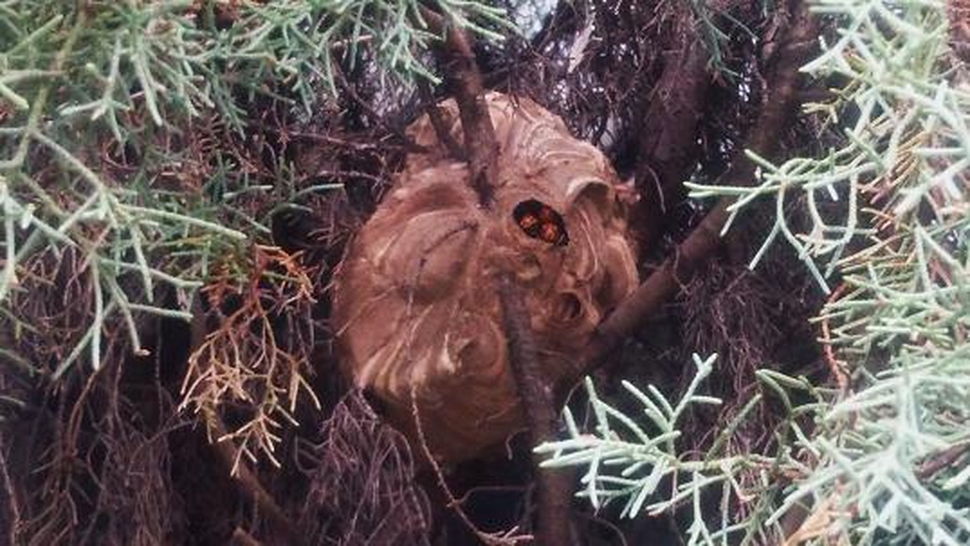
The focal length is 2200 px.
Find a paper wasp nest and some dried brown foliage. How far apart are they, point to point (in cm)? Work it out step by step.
Paper wasp nest: pixel (457, 267), depth: about 155.3 cm
Dried brown foliage: pixel (255, 350), depth: about 158.2 cm
Difference across the image: about 15.7 cm
Depth difference = 158.2 - 155.3 = 2.9 cm
Total distance = sqrt(difference across the image^2 + depth difference^2) = sqrt(15.7^2 + 2.9^2) = 16.0 cm
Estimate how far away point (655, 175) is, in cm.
169.4
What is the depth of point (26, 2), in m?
1.256
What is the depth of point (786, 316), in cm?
167.9
